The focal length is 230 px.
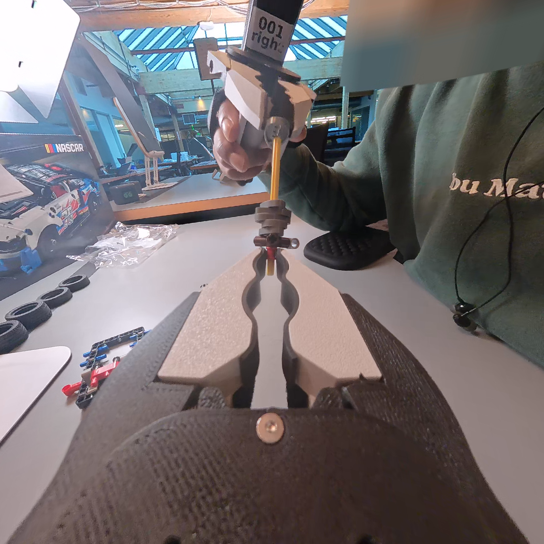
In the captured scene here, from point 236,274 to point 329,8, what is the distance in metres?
6.03

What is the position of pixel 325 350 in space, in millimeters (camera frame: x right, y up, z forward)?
(17, -25, 72)

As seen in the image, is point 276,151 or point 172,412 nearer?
point 172,412

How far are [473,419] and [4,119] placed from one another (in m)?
0.87

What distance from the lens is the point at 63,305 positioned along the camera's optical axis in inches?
14.61

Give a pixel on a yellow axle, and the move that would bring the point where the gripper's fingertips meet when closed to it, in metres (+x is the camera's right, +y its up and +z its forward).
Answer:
(275, 168), offset (0.002, 0.050, -0.011)

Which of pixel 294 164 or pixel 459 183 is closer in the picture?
pixel 459 183

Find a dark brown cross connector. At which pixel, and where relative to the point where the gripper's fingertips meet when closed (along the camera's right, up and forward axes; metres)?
(272,241), offset (0.000, 0.004, -0.011)

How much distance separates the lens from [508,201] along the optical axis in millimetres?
202

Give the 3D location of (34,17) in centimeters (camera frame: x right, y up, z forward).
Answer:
(-42.9, 46.2, 41.4)

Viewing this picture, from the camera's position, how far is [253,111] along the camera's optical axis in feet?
0.47

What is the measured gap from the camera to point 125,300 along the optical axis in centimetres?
36.6

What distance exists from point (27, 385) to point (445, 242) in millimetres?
477

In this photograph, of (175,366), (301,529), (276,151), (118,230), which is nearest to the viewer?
(301,529)

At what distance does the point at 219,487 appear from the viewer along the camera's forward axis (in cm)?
4.2

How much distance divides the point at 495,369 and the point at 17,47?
89.8 cm

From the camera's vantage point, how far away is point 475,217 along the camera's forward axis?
228mm

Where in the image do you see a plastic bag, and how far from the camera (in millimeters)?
(129, 241), 565 millimeters

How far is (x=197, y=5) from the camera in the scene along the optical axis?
12.109 ft

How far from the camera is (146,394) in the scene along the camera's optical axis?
60mm
